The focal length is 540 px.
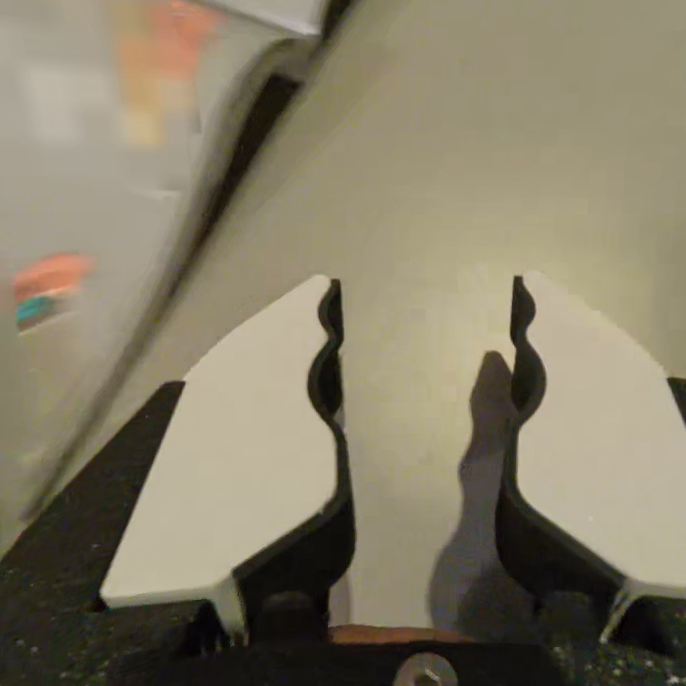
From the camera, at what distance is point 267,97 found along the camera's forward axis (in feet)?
0.703

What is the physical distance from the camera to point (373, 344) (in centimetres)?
17.7

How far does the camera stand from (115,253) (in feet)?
0.623

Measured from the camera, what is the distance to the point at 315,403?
9.2 cm

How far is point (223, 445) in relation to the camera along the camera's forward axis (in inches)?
3.36

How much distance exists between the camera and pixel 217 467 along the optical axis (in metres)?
0.082

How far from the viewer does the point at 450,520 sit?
15.7 cm

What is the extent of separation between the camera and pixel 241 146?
20.9 centimetres

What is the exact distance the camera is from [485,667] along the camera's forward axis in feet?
0.168
